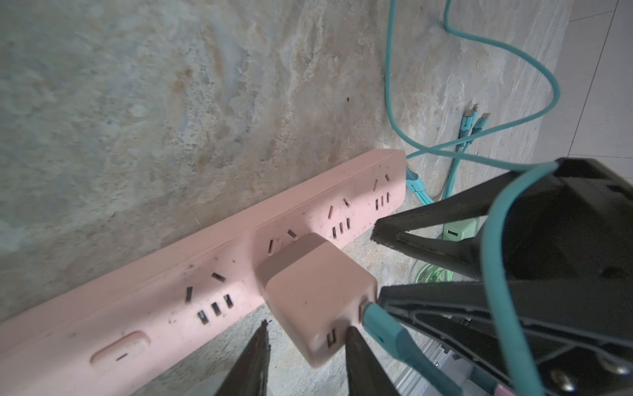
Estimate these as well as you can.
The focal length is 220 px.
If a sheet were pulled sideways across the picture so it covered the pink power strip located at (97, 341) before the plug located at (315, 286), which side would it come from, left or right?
left
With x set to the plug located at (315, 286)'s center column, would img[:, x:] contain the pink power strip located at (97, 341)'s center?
no
